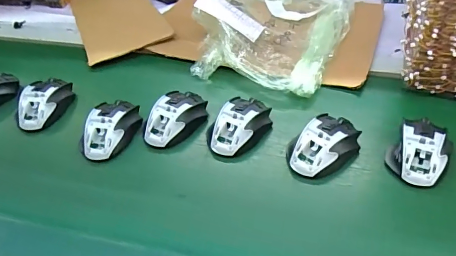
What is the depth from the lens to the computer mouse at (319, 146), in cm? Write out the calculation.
Opposite edges: (348, 120), (298, 175)
True span parallel to the image plane ≈ 10.2 cm
Span in pixels = √((348 - 298)² + (175 - 120)²) = 74 px
Focal length ≈ 400 px
Distance = focal length × true span / span in pixels = 400 × 10.2 / 74 = 55.1 cm
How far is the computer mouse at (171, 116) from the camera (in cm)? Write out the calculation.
Opposite edges: (146, 143), (198, 94)
True span parallel to the image plane ≈ 10.9 cm
Span in pixels = √((198 - 146)² + (143 - 94)²) = 71 px
Distance = focal length × true span / span in pixels = 400 × 10.9 / 71 = 61.4 cm
